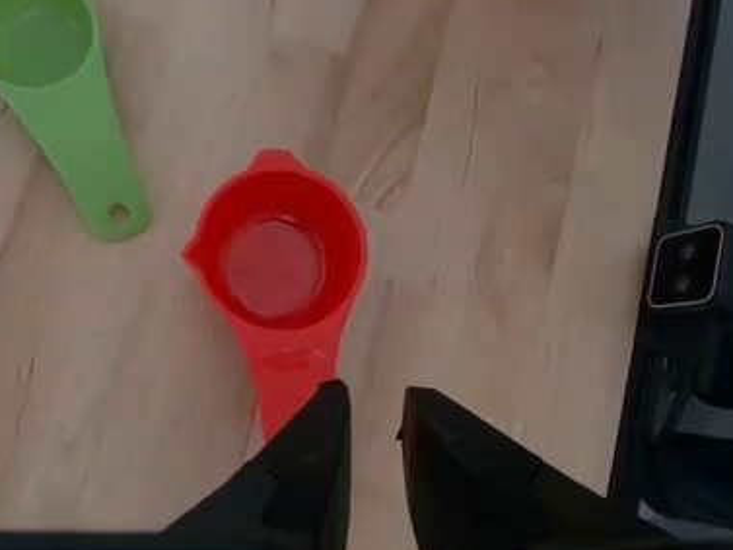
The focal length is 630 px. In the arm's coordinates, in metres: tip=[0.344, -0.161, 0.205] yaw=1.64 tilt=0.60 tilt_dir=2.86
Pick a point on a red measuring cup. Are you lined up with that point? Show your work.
Red measuring cup: pixel (275, 253)
Going straight down, the gripper lands at: (253, 437)
Gap right in the picture ≈ 0.006 m
Gap up in the picture ≈ 0.091 m
Picture right, in the arm's axes = (cos(yaw), sin(yaw)) = (cos(1.64), sin(1.64)) = (-0.069, 0.998)
Picture up, in the arm's axes = (-sin(yaw), cos(yaw)) = (-0.998, -0.069)
Move = gap right · picture right + gap up · picture up = 0.006 · (-0.069, 0.998) + 0.091 · (-0.998, -0.069) = (-0.091, 0.000) m
New position = tip + move = (0.344, -0.161) + (-0.091, 0.000) = (0.253, -0.161) m
Length of the move = √((-0.091)² + 0.000²) = 0.091 m
Lined up (within 0.02 m)? 0.091 ≥ 0.02, so no
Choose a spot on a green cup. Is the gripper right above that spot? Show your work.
Green cup: pixel (28, 22)
Going straight down, the gripper lands at: (253, 437)
Gap right in the picture ≈ -0.118 m
Gap up in the picture ≈ 0.196 m
Picture right, in the arm's axes = (cos(yaw), sin(yaw)) = (cos(1.64), sin(1.64)) = (-0.069, 0.998)
Picture up, in the arm's axes = (-sin(yaw), cos(yaw)) = (-0.998, -0.069)
Move = gap right · picture right + gap up · picture up = -0.118 · (-0.069, 0.998) + 0.196 · (-0.998, -0.069) = (-0.187, -0.131) m
New position = tip + move = (0.344, -0.161) + (-0.187, -0.131) = (0.157, -0.292) m
Length of the move = √((-0.187)² + (-0.131)²) = 0.228 m
Lined up (within 0.02 m)? 0.228 ≥ 0.02, so no
